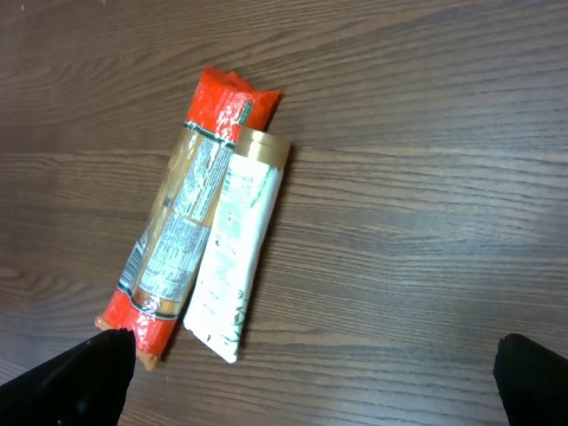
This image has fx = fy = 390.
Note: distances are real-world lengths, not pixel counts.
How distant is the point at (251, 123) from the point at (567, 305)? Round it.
roughly 12 inches
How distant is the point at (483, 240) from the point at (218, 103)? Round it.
roughly 10 inches
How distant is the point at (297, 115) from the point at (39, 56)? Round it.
roughly 17 inches
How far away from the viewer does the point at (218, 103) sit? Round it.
roughly 14 inches
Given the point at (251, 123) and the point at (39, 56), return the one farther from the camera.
the point at (39, 56)
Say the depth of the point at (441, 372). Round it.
roughly 11 inches
